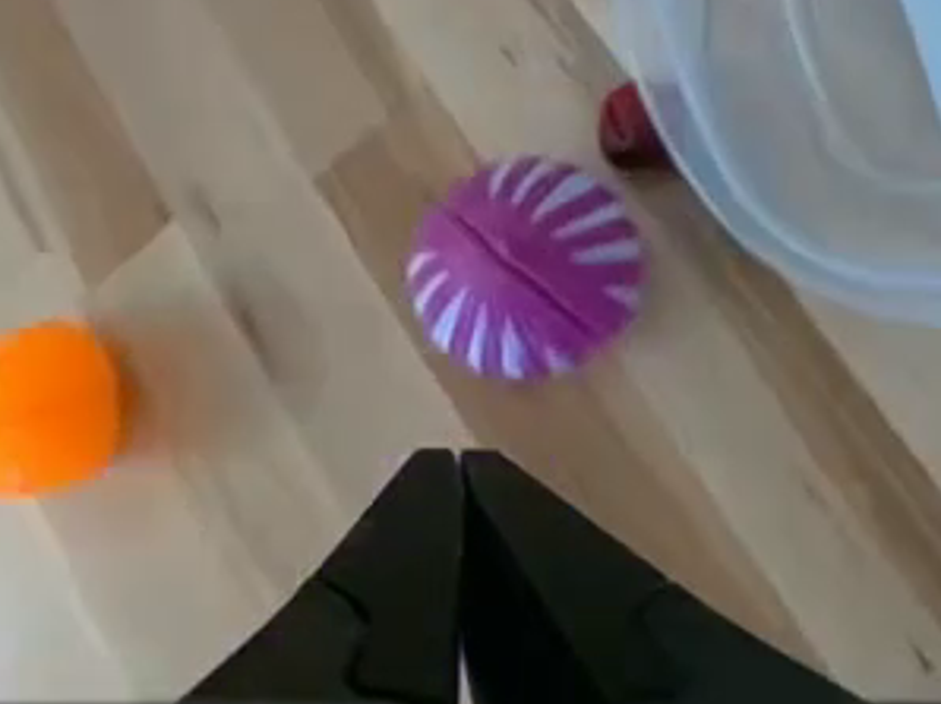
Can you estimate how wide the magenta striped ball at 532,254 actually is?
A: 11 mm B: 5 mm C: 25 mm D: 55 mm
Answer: D
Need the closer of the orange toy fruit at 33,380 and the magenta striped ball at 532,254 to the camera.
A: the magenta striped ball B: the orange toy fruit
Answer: A
